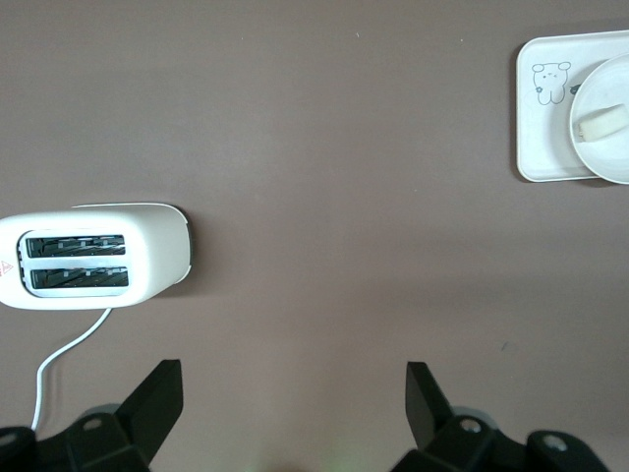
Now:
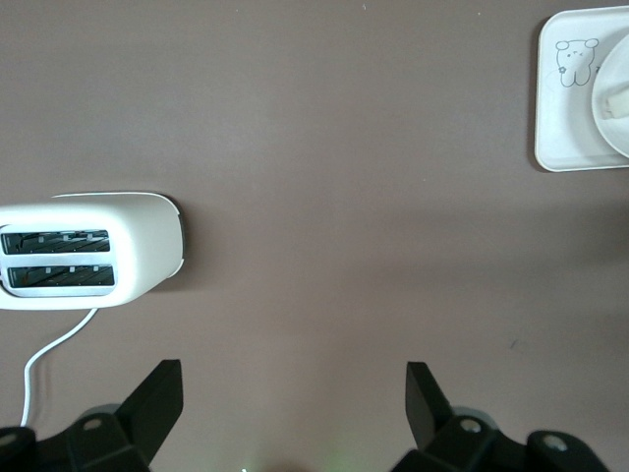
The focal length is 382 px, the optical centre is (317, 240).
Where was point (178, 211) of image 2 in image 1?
[186, 221]
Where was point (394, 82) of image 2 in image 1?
[386, 101]
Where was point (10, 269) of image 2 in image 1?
[32, 272]
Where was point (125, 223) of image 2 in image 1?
[139, 228]
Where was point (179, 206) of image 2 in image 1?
[187, 216]
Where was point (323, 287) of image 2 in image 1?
[322, 292]
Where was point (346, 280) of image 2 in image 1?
[343, 285]
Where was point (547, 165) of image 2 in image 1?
[529, 176]
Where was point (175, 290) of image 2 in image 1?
[182, 295]
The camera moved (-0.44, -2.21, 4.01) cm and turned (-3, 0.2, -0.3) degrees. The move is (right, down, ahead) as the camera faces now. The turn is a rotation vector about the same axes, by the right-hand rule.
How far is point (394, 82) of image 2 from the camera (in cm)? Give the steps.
In image 1: (386, 101)
Lens distortion: small
With the camera's turn undone = (386, 101) rotated by (3, -0.2, 0.3) degrees = (387, 78)
Parallax in x = 387 − 394 = -7 px, too small to triangulate
Estimated depth ≈ 55.5 cm
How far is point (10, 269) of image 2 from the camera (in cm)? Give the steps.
In image 1: (32, 272)
Lens distortion: small
With the camera's turn undone = (32, 272) rotated by (3, -0.2, 0.3) degrees = (31, 250)
Parallax in x = 31 − 10 = 21 px
Pixels from centre = 31 − 317 = -286 px
Depth = (focal length × move right − pixels from centre × move ahead) ÷ parallax = (382 × (-0.44) − (-286) × 4.01) ÷ 21 = (-168.08 − (-1146.86)) ÷ 21 = 978.78 ÷ 21 = 46.6 cm
